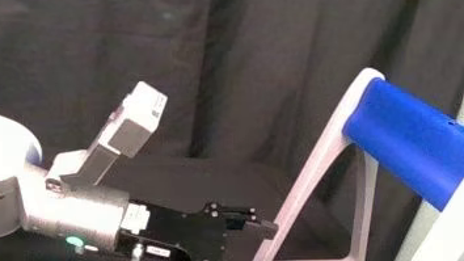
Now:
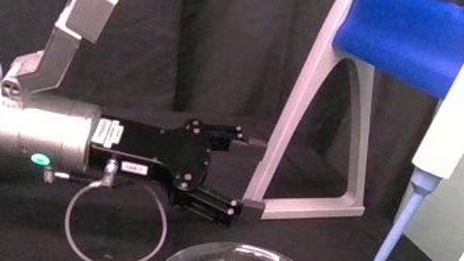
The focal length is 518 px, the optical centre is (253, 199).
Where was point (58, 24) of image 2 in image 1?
[101, 140]
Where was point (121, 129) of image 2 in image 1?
[147, 214]
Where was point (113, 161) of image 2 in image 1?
[139, 246]
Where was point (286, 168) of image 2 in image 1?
[294, 227]
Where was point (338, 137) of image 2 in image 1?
[345, 183]
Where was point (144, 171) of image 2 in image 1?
[167, 254]
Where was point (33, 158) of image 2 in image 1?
[68, 239]
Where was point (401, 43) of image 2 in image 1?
[404, 147]
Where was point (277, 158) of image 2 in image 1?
[287, 226]
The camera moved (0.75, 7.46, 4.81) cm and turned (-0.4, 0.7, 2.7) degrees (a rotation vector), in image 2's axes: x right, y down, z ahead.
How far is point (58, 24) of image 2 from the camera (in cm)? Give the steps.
Same point in image 1: (101, 140)
Lens distortion: small
Without the rotation = (101, 140) rotated by (0.4, -0.7, -2.7) degrees = (91, 144)
Parallax in y = 144 - 24 = 120 px
Pixels from centre = 144 - 199 = -55 px
Depth = (focal length * move down - pixels from centre * move ahead) / parallax = (518 * 7.46 - (-55) * 4.81) / 120 = (3864.28 - (-264.55)) / 120 = 4128.83 / 120 = 34.4 cm
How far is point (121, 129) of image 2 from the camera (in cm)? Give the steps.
Same point in image 1: (147, 214)
Lens distortion: small
Without the rotation = (147, 214) rotated by (0.4, -0.7, -2.7) degrees = (141, 216)
Parallax in y = 216 - 129 = 87 px
Pixels from centre = 216 - 199 = 17 px
Depth = (focal length * move down - pixels from centre * move ahead) / parallax = (518 * 7.46 - 17 * 4.81) / 87 = (3864.28 - 81.77) / 87 = 3782.51 / 87 = 43.5 cm
